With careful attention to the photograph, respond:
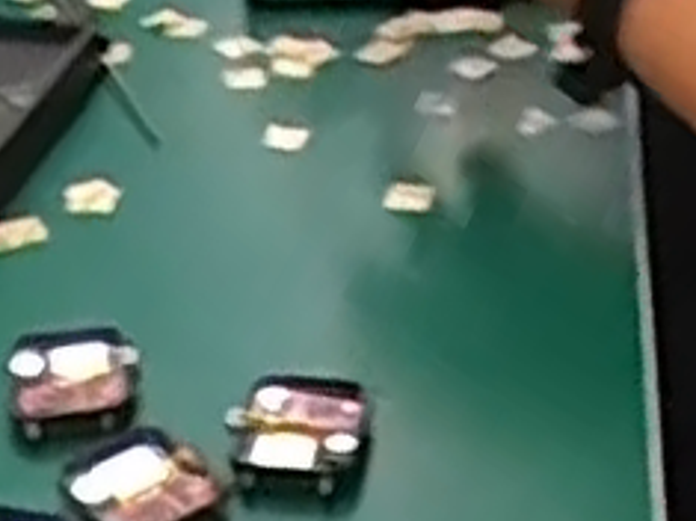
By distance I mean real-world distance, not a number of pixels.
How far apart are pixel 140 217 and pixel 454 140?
0.410 feet

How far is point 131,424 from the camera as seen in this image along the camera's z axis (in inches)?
20.85

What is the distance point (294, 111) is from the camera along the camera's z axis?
69.2cm

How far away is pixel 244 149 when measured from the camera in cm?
66.6

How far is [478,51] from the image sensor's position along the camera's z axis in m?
0.724

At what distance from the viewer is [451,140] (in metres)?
0.683

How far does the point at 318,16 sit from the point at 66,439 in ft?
0.939

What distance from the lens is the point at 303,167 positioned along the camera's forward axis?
667 millimetres

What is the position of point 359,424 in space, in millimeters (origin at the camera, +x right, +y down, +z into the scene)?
(3, 48, 518)

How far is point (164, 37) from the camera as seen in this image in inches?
29.61

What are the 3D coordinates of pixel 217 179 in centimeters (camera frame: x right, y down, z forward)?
(-4.8, -3.0, 66.2)

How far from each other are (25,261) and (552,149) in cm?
20.2

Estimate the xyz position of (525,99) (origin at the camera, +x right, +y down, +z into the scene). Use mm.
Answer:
(69, -63, 698)

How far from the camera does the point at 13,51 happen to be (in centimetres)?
69.6

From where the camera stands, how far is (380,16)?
2.454ft
